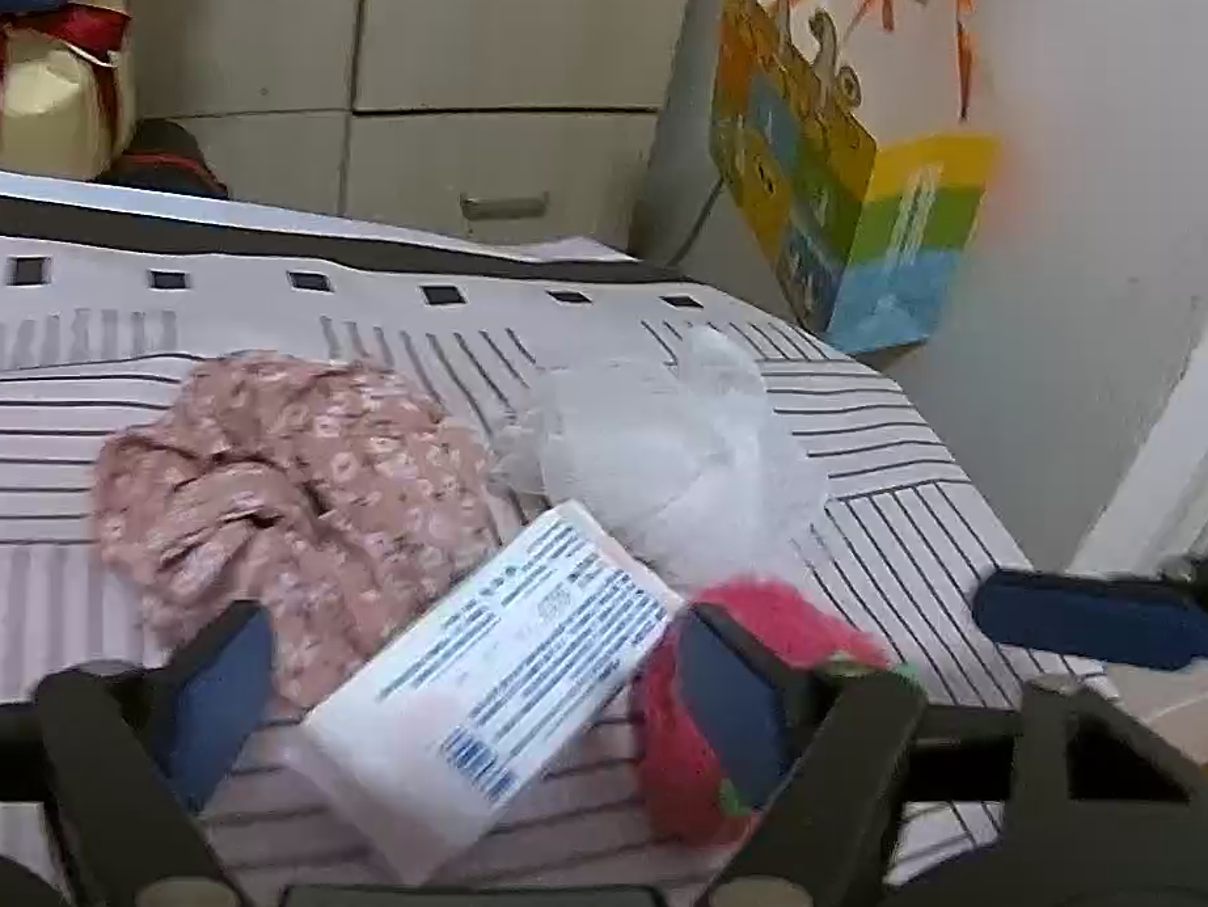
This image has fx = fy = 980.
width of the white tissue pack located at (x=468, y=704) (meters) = 0.040
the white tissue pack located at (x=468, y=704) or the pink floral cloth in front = white tissue pack
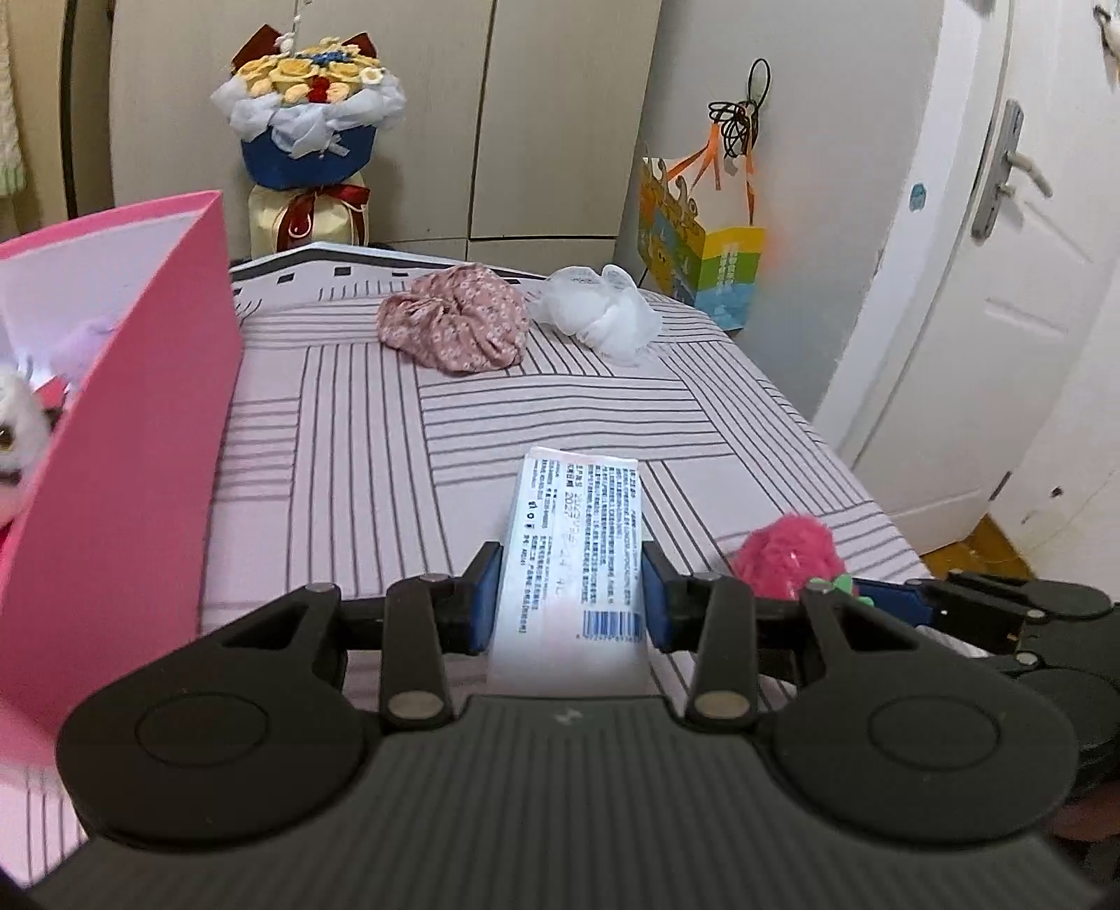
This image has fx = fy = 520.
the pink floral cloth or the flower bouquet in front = pink floral cloth
